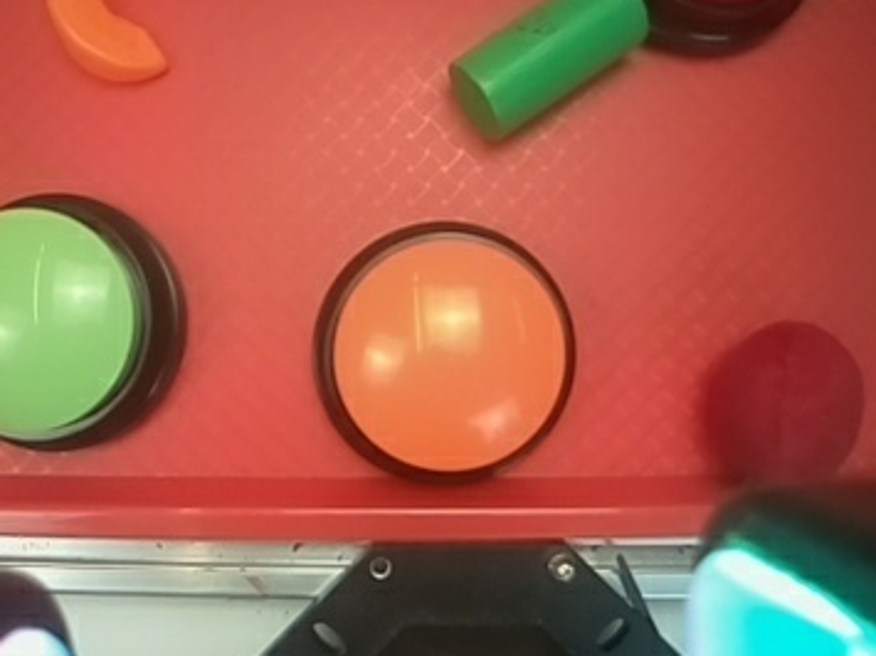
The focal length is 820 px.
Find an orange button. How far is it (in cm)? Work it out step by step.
Pixel: (445, 353)
Edge pixels: (319, 353), (573, 353)
Apparent size = 573 - 319 = 254 px
True size: about 8.1 cm
Distance = focal length * true size / apparent size = 820 * 8.1 / 254 = 26.1 cm
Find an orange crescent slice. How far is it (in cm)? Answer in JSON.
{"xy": [97, 6], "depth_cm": 28.7}
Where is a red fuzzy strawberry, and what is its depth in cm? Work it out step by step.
Pixel: (783, 400)
Edge pixels: (701, 407), (863, 394)
Apparent size = sqrt((863 - 701)^2 + (407 - 394)^2) = 163 px
True size: about 5.1 cm
Distance = focal length * true size / apparent size = 820 * 5.1 / 163 = 25.7 cm
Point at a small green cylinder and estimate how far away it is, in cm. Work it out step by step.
Pixel: (549, 53)
Edge pixels: (526, 15), (576, 88)
Apparent size = sqrt((576 - 526)^2 + (88 - 15)^2) = 88 px
True size: about 3.0 cm
Distance = focal length * true size / apparent size = 820 * 3.0 / 88 = 28.0 cm
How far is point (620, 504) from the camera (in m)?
0.279
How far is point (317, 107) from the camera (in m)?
0.295
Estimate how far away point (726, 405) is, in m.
0.270
